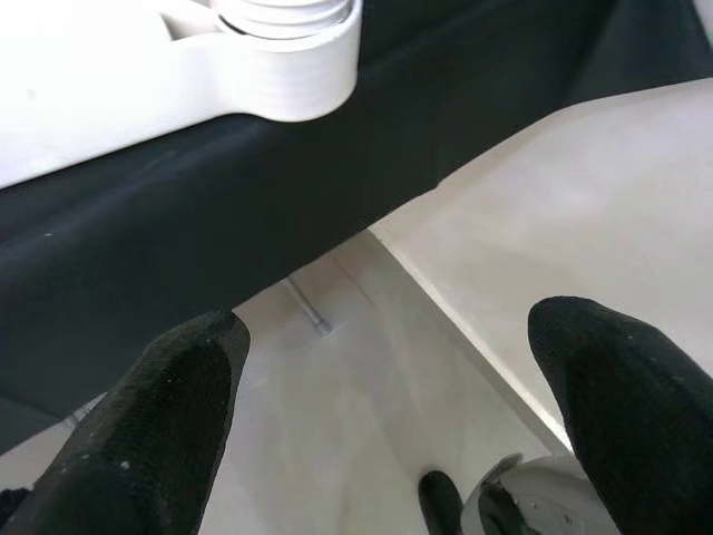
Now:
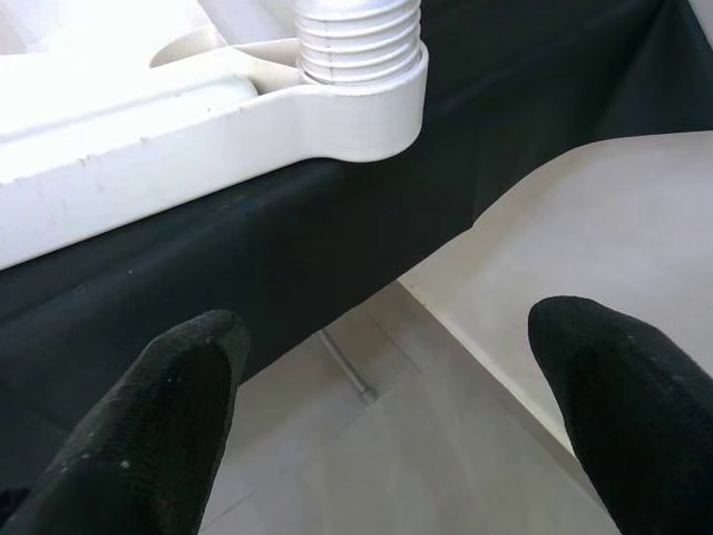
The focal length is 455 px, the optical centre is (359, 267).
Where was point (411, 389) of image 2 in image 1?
[365, 322]
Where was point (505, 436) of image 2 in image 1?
[450, 366]
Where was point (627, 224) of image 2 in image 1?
[580, 167]
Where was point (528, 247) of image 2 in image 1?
[485, 187]
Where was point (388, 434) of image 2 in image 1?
[341, 363]
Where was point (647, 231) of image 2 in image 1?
[597, 174]
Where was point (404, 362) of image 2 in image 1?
[359, 296]
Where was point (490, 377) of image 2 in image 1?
[440, 312]
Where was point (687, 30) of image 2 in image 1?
out of view
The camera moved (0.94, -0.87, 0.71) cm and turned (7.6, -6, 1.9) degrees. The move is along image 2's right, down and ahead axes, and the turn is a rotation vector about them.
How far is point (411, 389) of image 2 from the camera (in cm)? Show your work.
Same point in image 1: (365, 322)
Lens distortion: small
With the camera's turn undone = (365, 322) rotated by (-7.6, 6, -1.9) degrees = (417, 384)
Shift in x = 417 − 411 = 6 px, too small to triangulate
Depth ≈ 84.2 cm
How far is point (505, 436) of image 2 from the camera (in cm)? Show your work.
Same point in image 1: (450, 366)
Lens distortion: small
With the camera's turn undone = (450, 366) rotated by (-7.6, 6, -1.9) degrees = (510, 431)
Shift in x = 510 − 505 = 5 px, too small to triangulate
Depth ≈ 79.2 cm
